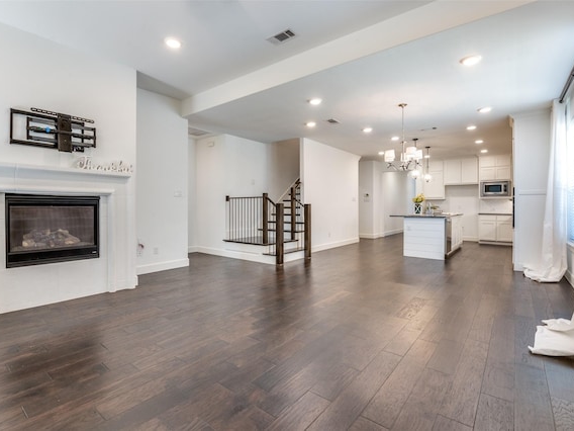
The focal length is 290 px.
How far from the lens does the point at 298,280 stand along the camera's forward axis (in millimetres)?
4444

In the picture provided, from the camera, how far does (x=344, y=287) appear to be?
4.03 meters

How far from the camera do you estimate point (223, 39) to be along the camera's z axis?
10.9 feet

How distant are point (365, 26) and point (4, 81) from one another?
3931 mm

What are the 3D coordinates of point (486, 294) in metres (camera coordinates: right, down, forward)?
(2.52, 1.00, 3.74)

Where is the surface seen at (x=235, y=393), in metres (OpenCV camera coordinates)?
(-0.31, 1.06, 1.72)

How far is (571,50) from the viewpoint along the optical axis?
3158mm

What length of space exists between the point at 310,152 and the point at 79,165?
5015 mm

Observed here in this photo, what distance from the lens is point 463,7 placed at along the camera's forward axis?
266cm

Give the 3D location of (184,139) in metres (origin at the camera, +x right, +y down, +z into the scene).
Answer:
(-1.96, -1.45, 5.46)

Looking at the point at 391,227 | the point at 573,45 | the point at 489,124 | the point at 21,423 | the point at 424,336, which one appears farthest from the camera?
the point at 391,227

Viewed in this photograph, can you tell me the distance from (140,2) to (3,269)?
3088 mm

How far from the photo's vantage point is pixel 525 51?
3.17m

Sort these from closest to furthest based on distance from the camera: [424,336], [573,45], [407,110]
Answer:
[424,336] < [573,45] < [407,110]

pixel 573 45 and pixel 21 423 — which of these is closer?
pixel 21 423

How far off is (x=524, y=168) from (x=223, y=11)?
17.5 feet

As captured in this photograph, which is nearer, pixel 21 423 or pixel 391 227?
pixel 21 423

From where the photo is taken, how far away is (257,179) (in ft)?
25.4

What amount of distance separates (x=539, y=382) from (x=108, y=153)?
15.9 ft

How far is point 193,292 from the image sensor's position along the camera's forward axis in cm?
379

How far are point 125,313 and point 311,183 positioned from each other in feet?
16.9

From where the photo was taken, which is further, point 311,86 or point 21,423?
point 311,86

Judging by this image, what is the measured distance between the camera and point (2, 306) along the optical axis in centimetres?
300
